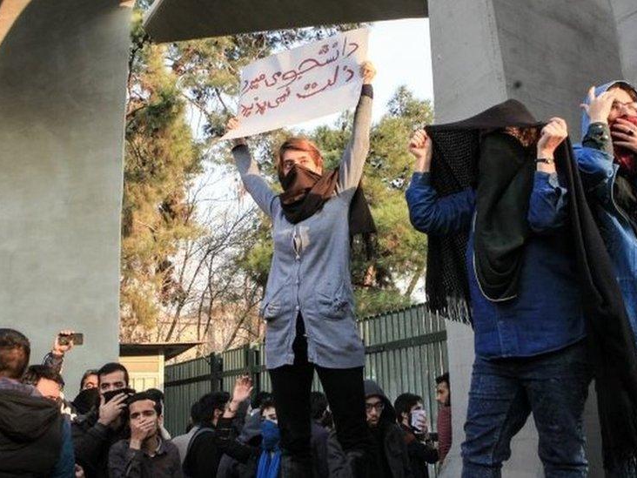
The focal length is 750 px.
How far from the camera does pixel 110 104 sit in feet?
32.3

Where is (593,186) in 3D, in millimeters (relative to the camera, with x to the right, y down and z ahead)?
(972, -185, 2708)

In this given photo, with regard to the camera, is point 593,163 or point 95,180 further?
point 95,180

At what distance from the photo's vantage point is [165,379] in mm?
14975

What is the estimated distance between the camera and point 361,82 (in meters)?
3.63

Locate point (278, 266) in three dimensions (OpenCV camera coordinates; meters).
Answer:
(-0.18, 0.13, 3.46)

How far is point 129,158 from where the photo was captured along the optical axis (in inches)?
888

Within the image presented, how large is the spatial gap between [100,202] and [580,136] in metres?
6.88

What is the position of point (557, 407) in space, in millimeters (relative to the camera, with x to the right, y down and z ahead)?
(767, 543, 2452)

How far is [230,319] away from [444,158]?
104 feet

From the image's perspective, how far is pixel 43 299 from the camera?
9.17 m

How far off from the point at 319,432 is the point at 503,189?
264cm

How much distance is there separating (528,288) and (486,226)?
25cm

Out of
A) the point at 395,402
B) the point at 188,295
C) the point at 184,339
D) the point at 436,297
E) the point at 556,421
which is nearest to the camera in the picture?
the point at 556,421

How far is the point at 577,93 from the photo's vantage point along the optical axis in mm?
4208

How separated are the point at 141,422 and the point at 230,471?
1.43 m

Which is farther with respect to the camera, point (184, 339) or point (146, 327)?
point (184, 339)

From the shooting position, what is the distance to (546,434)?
2482mm

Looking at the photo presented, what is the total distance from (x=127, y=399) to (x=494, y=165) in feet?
8.27

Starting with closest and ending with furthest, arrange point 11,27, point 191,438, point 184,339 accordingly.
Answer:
1. point 191,438
2. point 11,27
3. point 184,339

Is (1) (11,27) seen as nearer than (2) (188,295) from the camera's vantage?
Yes

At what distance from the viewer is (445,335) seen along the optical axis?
6972 millimetres

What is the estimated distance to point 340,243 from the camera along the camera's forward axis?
336 cm
